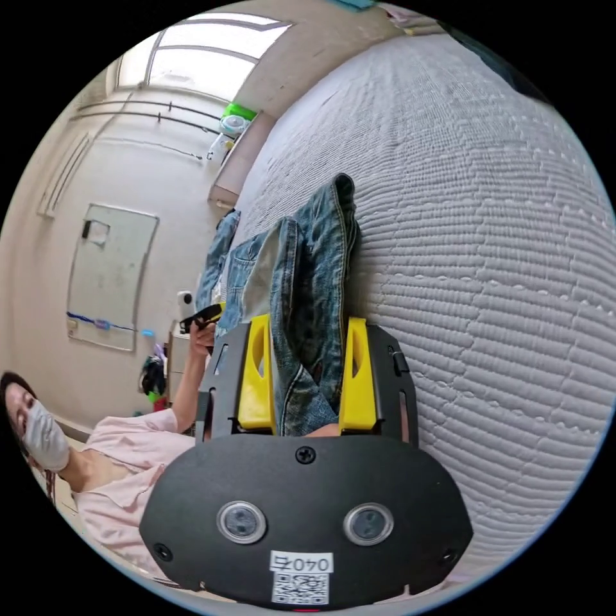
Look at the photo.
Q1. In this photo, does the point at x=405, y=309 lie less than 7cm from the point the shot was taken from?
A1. No.

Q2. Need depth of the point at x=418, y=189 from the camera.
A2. 12.4cm.

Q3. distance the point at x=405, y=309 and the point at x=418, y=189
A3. 11.6cm.

